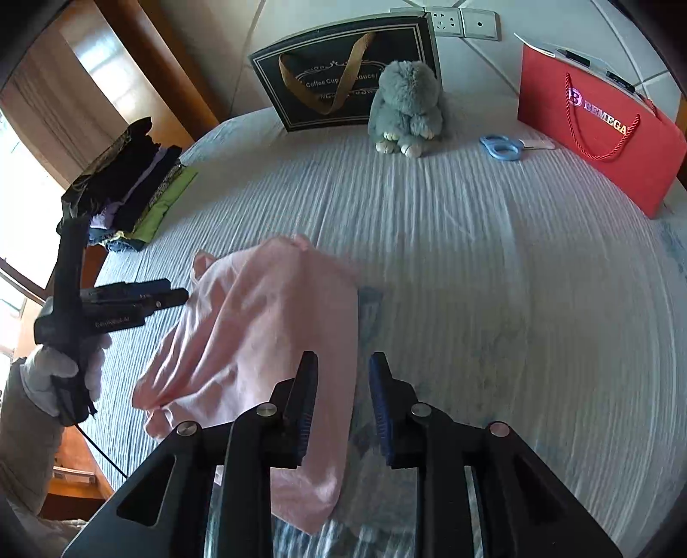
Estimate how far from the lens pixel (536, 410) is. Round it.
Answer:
15 centimeters
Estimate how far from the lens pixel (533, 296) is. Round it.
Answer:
19 centimeters
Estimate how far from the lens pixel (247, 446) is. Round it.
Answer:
6 centimeters
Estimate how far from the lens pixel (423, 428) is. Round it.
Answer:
7 centimeters
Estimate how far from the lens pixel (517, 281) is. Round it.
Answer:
20 centimeters
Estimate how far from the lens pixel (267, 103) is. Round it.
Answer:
71 centimeters
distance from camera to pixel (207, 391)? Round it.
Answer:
21 centimeters
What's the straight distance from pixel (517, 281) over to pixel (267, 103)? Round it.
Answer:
91 centimeters
